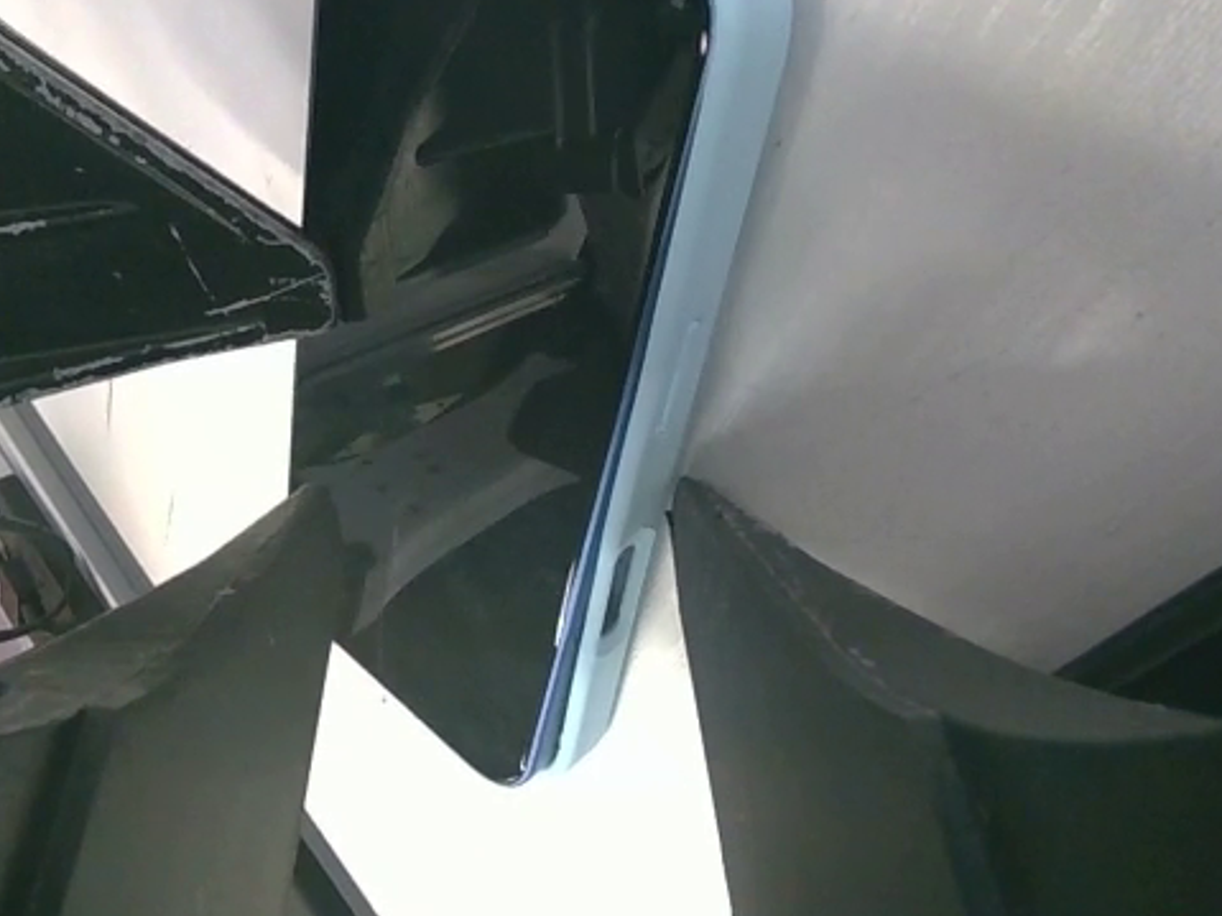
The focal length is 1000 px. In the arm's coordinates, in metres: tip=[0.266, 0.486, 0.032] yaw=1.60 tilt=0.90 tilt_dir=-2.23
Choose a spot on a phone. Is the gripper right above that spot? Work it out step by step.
Phone: pixel (552, 47)
Spot straight below the gripper: (522, 496)
Offset right in the picture ≈ 0.007 m
Offset up in the picture ≈ 0.065 m
Picture right, in the arm's axes = (cos(yaw), sin(yaw)) = (cos(1.60), sin(1.60)) = (-0.029, 1.000)
Picture up, in the arm's axes = (-sin(yaw), cos(yaw)) = (-1.000, -0.029)
Move = offset right · picture right + offset up · picture up = 0.007 · (-0.029, 1.000) + 0.065 · (-1.000, -0.029) = (-0.065, 0.005) m
Goal = tip + move = (0.266, 0.486) + (-0.065, 0.005) = (0.201, 0.491) m
Length of the move = √((-0.065)² + 0.005²) = 0.065 m
Lined up (within 0.02 m)? 0.065 ≥ 0.02, so no
